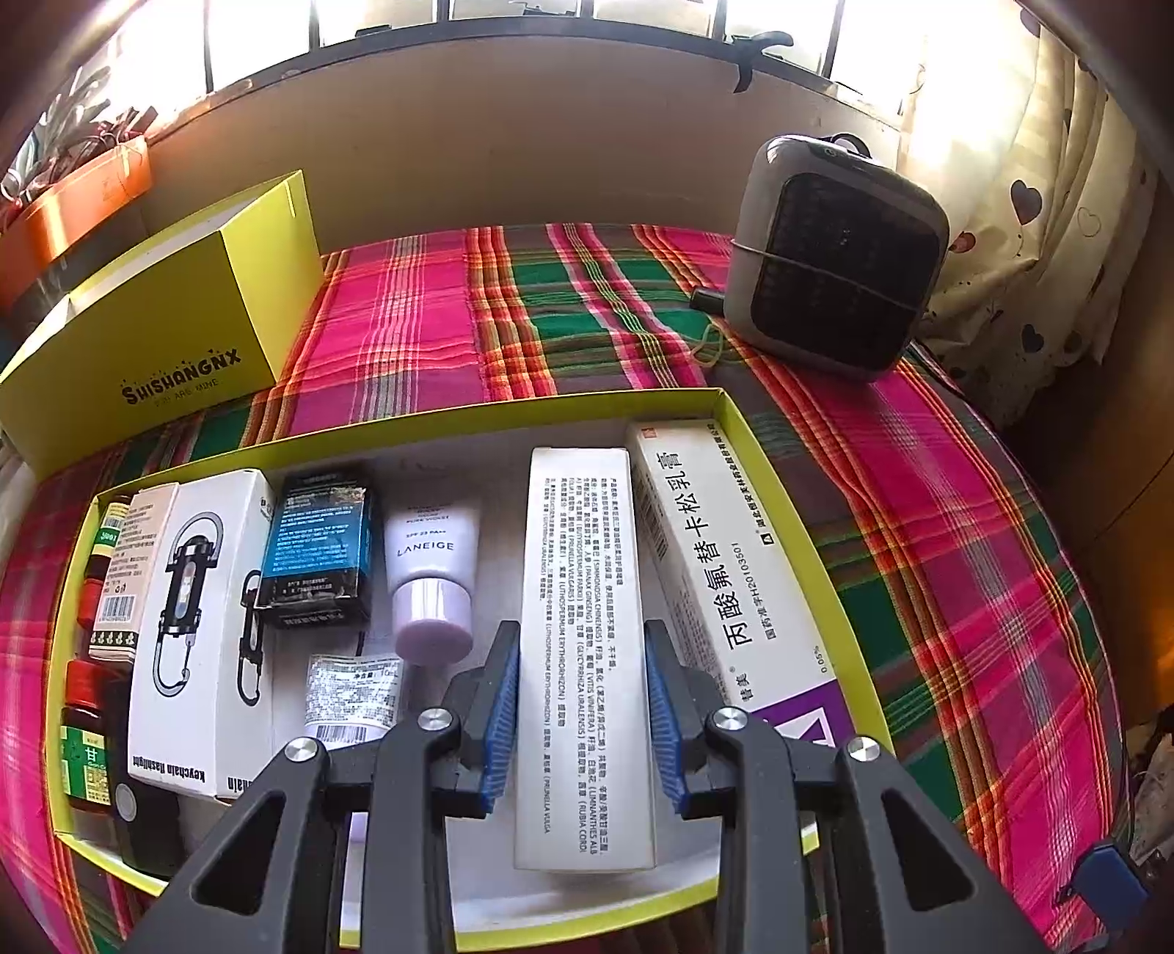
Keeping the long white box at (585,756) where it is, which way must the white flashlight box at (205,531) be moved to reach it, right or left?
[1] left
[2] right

2

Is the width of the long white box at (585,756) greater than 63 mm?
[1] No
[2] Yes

1

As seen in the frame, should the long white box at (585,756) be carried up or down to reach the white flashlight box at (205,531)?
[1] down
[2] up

2

